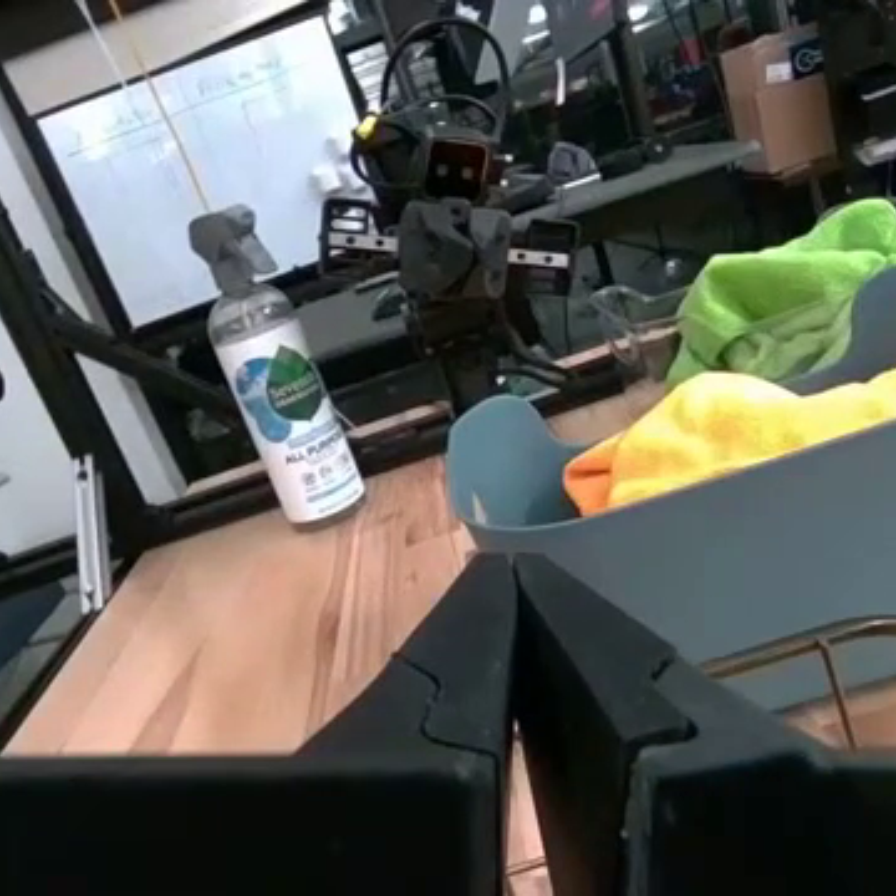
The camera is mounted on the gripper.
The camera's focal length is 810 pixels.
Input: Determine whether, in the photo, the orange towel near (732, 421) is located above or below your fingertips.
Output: Above
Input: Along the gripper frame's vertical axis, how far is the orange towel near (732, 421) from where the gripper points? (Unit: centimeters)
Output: Down by 5.6 centimeters
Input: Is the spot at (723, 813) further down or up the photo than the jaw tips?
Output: Down
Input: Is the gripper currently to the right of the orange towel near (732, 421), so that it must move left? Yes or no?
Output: No
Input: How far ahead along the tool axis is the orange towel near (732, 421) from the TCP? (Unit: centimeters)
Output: 23.7 centimeters
